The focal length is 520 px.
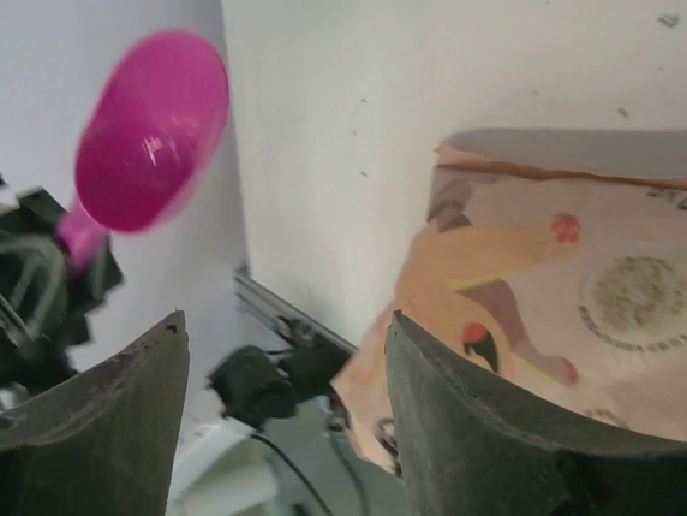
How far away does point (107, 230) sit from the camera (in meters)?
0.249

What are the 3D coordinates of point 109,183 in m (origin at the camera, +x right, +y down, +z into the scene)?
(-0.116, -0.037, 0.247)

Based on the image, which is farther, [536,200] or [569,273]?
[536,200]

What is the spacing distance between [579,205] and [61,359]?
409 mm

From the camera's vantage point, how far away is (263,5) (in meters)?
0.622

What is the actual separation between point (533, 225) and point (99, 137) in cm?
23.2

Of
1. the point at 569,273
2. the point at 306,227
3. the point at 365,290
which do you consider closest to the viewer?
the point at 569,273

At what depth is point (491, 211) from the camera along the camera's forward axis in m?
0.322

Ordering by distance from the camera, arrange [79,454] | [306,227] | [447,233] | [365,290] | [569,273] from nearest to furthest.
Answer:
[79,454] → [569,273] → [447,233] → [365,290] → [306,227]

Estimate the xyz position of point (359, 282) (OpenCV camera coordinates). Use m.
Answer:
(0.016, 0.027, 0.577)

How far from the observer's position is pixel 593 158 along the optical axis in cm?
32.9

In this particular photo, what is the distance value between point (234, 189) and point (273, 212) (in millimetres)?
166

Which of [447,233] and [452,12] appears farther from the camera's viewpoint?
[452,12]

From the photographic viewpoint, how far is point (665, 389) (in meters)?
0.242

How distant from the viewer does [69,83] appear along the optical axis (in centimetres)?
68.1

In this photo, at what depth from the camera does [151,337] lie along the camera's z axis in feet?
0.382

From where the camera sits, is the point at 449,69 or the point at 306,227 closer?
the point at 449,69

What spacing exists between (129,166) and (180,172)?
33 mm

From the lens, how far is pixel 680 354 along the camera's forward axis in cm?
24.0

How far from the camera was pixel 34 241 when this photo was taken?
28.9cm

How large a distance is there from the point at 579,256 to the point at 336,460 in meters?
0.540

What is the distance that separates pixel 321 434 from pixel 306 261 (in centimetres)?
26.1

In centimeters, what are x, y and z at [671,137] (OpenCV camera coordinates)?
(17.4, -6.4, 29.2)
